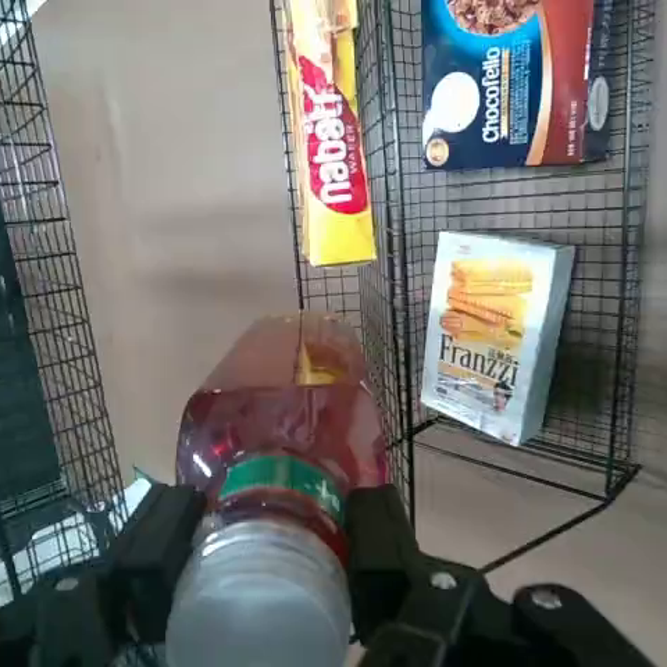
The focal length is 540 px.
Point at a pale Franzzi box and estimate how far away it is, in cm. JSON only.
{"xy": [499, 335], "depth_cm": 41.4}
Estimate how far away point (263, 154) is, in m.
0.65
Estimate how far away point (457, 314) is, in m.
0.44
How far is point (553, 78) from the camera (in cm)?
33.9
